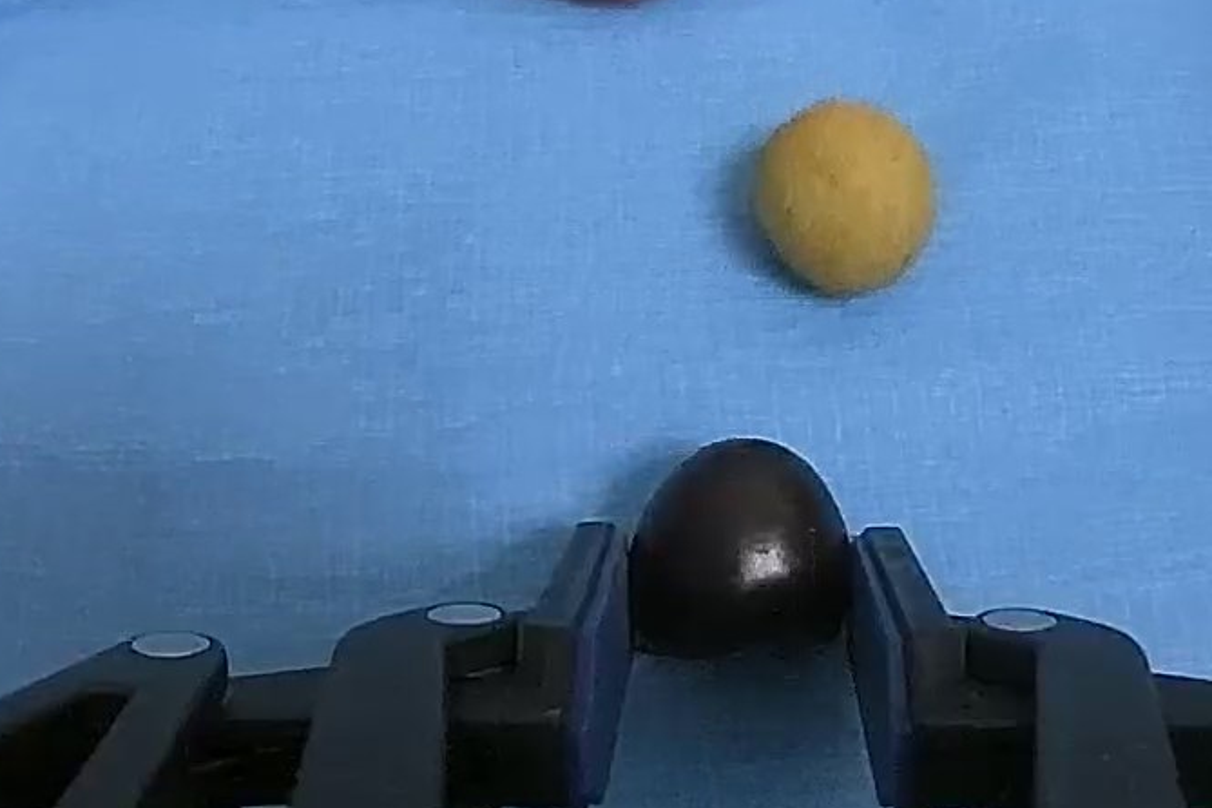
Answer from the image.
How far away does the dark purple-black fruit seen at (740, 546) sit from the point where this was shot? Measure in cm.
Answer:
14.1 cm
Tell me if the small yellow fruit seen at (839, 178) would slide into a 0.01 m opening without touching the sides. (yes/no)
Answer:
no
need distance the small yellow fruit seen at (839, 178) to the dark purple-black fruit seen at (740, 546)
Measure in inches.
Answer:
2.5 in
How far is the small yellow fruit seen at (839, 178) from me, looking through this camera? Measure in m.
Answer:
0.188 m
